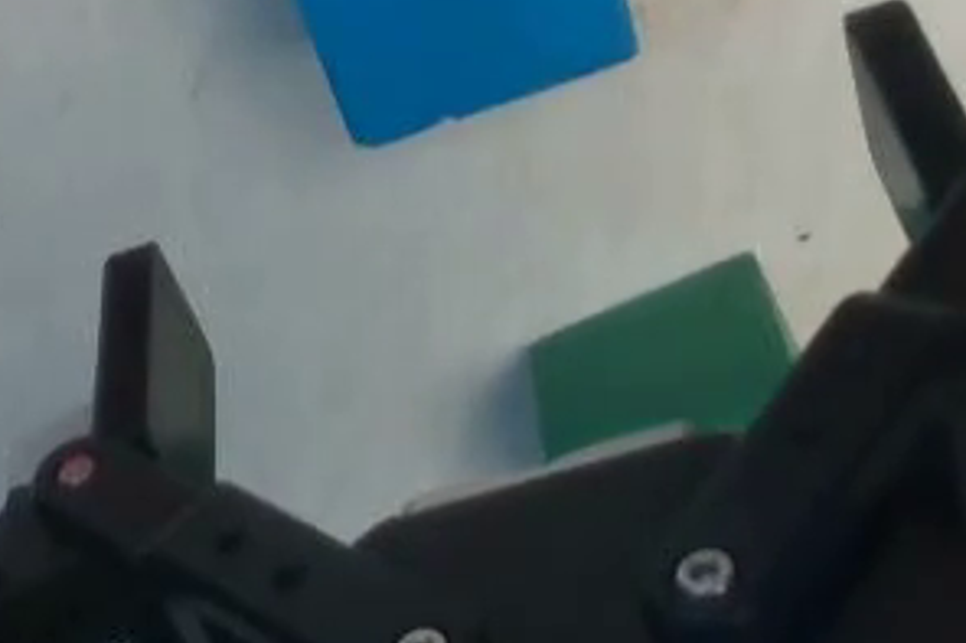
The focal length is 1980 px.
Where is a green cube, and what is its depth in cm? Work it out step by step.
Position in the image: (696, 350)
Edge pixels: (538, 423), (784, 324)
Span in the image = sqrt((784 - 538)**2 + (423 - 324)**2) = 265 px
Real span ~ 5.1 cm
Depth = focal length * real span / span in the image = 1980 * 5.1 / 265 = 38.1 cm
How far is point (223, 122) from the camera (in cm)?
38.6
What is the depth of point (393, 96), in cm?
32.6
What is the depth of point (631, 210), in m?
0.397
